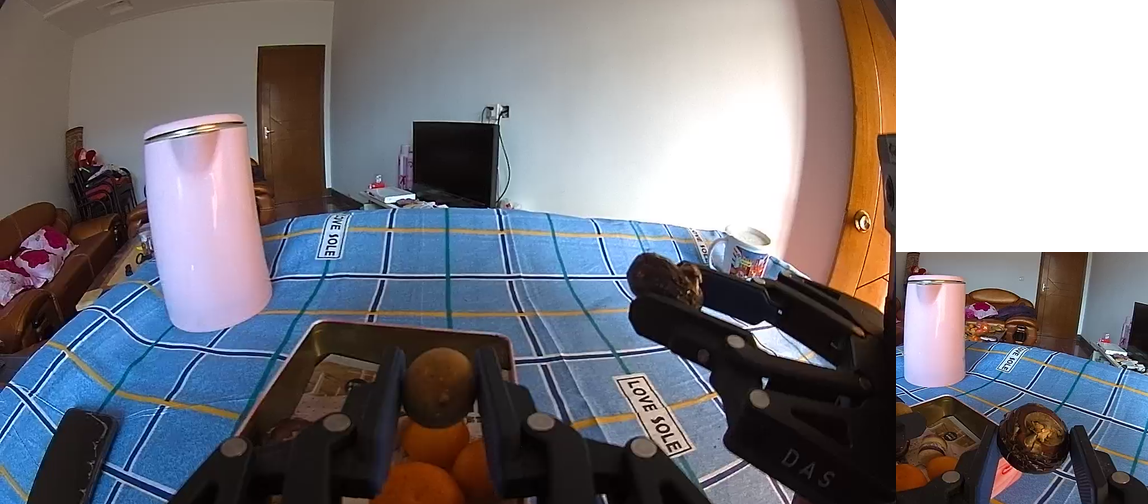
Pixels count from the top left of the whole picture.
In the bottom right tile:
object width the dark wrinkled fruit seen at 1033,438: 1.3 inches.
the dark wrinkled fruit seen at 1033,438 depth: 4.0 inches.
